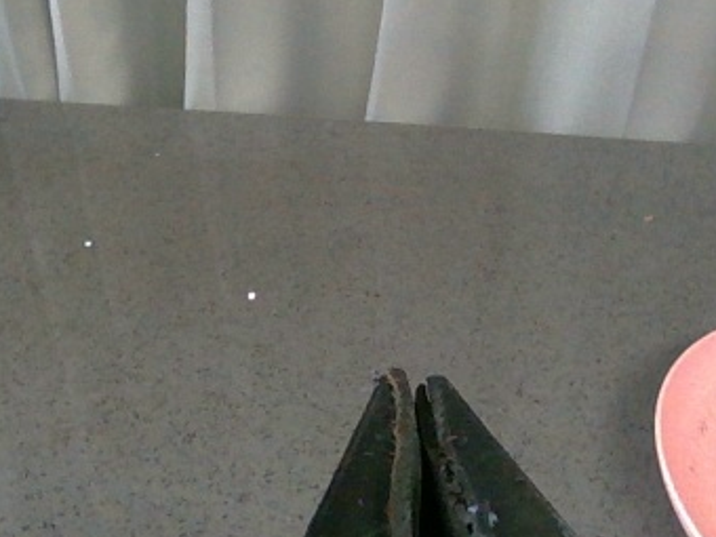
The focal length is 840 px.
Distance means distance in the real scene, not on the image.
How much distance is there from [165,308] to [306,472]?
0.15m

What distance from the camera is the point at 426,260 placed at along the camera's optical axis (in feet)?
1.76

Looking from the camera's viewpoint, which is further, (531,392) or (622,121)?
(622,121)

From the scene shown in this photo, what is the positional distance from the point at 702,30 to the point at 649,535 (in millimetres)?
409

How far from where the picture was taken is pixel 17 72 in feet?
2.30

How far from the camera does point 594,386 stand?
446 millimetres

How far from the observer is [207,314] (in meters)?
0.49

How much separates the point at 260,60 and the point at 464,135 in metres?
0.18

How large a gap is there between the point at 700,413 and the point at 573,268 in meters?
0.14

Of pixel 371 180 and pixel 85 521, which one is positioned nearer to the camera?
pixel 85 521

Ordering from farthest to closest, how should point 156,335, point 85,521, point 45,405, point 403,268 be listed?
point 403,268, point 156,335, point 45,405, point 85,521

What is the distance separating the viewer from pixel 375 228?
567 millimetres

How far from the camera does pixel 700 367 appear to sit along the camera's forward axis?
42.8 centimetres

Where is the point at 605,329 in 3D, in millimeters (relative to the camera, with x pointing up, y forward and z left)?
(-34, 485, -140)

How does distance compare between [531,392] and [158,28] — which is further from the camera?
[158,28]

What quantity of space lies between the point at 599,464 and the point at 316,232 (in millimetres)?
242

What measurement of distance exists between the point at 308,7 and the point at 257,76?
0.236 ft

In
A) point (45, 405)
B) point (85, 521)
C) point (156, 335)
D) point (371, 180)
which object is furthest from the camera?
point (371, 180)

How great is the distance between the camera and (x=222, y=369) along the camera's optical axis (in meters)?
0.45

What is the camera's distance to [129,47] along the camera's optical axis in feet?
2.26

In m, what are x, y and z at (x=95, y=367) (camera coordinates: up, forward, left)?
(-0.053, 0.450, 0.141)

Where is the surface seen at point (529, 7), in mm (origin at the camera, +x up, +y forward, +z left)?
(202, 643, -132)

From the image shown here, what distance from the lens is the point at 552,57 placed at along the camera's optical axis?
65.8 centimetres
